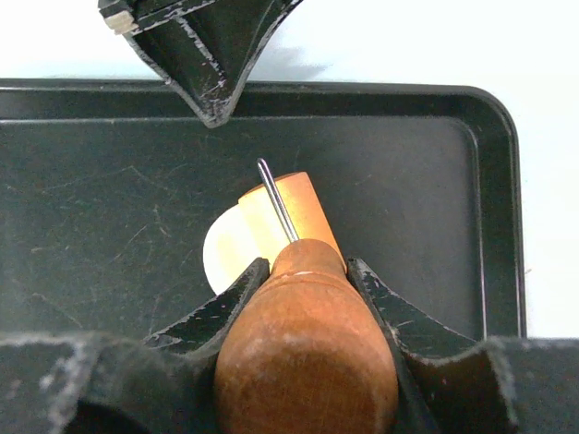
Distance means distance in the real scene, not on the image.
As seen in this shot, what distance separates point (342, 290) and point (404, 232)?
0.627 feet

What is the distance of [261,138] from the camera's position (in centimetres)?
24.3

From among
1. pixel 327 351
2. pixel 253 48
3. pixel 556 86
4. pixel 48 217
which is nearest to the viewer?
pixel 327 351

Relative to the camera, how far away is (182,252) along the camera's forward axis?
0.770 feet

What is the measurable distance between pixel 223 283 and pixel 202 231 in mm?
33

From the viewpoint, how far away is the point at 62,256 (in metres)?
0.22

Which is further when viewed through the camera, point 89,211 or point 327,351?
point 89,211

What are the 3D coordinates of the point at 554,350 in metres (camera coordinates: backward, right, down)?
(-0.033, 0.023, 0.012)

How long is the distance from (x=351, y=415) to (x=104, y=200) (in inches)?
7.96

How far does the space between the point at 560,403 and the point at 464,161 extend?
0.27m

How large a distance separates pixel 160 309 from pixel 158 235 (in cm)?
4.3

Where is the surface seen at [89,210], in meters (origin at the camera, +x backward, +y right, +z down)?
(-0.225, -0.111, -0.004)

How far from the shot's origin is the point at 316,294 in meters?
0.08

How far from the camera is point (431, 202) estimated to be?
26.6 cm

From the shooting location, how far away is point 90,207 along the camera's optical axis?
225 mm

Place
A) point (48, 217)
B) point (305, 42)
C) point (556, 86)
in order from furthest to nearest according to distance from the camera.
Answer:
point (556, 86) > point (305, 42) > point (48, 217)

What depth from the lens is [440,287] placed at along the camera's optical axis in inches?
10.57

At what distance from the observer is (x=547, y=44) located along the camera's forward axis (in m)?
0.29

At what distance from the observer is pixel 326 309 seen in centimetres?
7.1

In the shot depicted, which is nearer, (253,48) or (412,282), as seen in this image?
(253,48)

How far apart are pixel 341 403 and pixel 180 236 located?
0.611 feet

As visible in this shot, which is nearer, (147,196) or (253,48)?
(253,48)

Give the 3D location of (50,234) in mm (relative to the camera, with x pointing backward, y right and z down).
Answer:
(-221, -130, 9)
